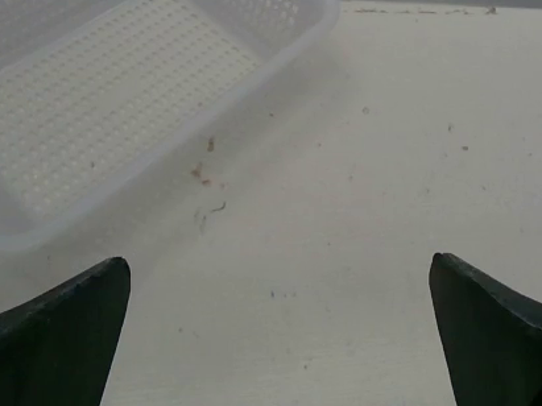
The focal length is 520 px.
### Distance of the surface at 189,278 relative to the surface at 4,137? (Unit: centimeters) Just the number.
21

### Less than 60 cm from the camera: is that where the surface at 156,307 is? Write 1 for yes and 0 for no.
1

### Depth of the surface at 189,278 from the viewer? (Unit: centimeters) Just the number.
43

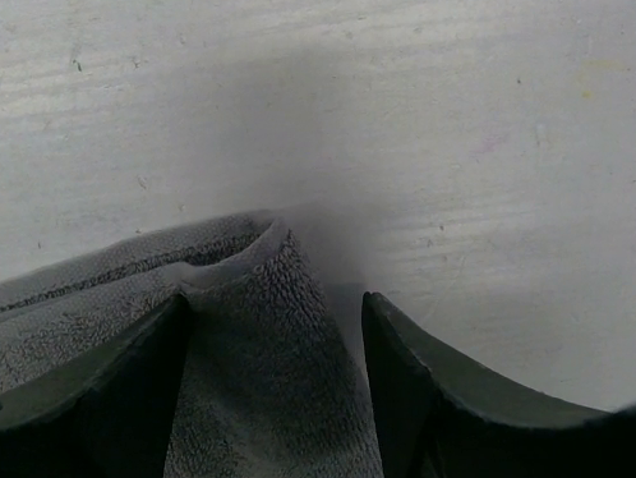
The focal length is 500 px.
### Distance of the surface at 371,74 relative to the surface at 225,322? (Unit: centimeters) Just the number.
8

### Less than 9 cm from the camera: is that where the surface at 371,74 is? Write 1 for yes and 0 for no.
0

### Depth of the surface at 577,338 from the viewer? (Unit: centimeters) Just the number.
17

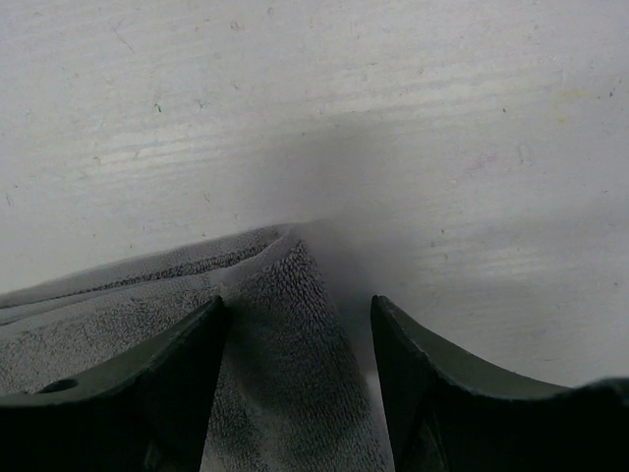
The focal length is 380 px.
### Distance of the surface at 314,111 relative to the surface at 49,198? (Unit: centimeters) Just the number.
11

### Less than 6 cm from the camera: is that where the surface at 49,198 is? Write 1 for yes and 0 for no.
0

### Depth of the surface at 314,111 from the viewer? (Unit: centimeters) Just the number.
14

